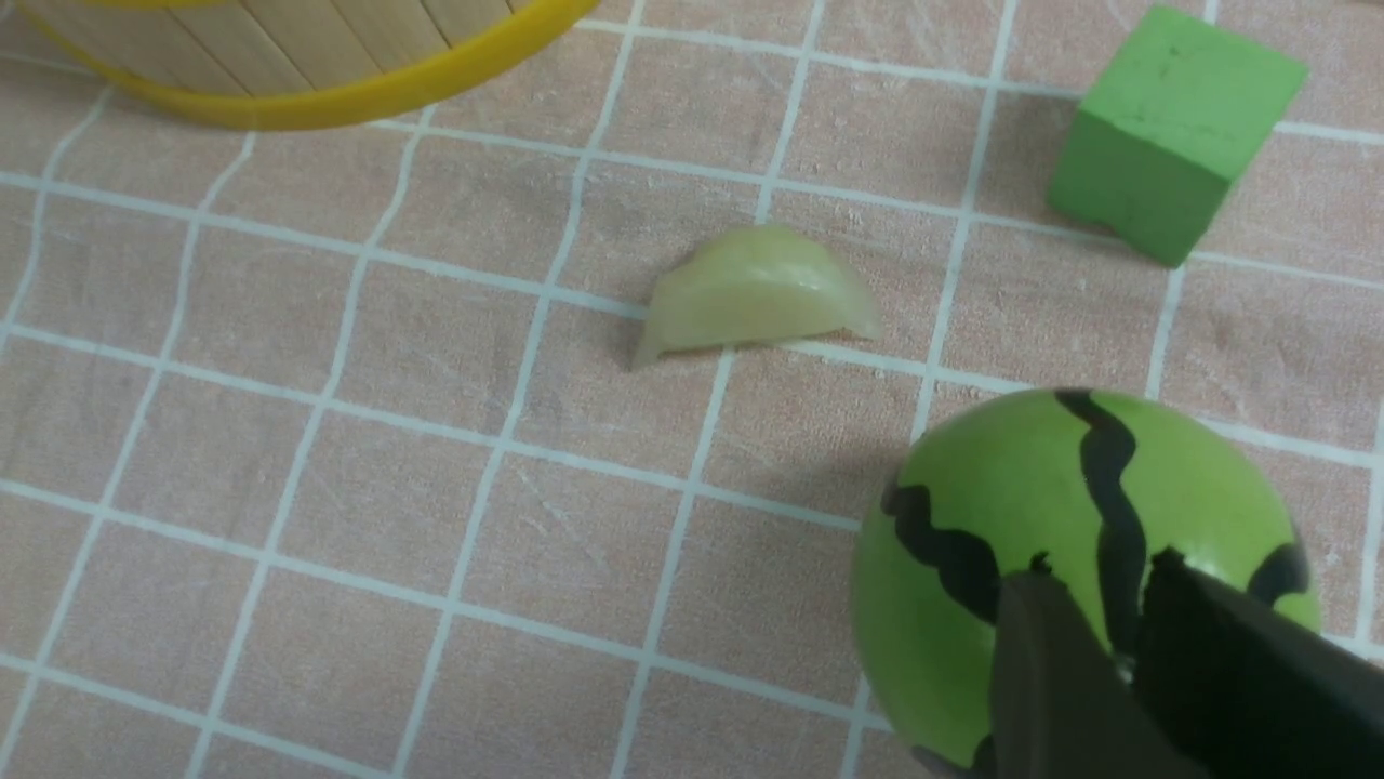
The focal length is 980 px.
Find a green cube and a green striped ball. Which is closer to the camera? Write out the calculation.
Green cube: at (1173, 130), depth ≈ 20.0 cm
Green striped ball: at (1027, 509), depth ≈ 15.1 cm
Compare the depths: 15.1 < 20.0
Closer to the camera: green striped ball
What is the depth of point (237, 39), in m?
0.23
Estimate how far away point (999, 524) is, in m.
0.15
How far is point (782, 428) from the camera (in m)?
0.23
